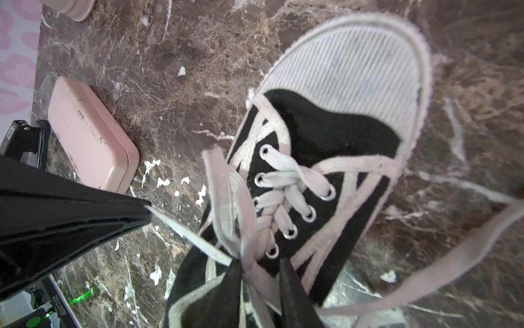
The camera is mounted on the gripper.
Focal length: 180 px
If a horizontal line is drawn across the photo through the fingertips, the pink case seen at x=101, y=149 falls above it.
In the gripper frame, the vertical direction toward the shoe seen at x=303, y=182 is up.
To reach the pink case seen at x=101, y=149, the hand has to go left.
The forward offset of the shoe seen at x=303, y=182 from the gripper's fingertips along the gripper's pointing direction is 19 mm.
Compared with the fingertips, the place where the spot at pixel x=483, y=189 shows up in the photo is higher.
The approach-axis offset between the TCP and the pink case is 124 mm.
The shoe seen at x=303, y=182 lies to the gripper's right.
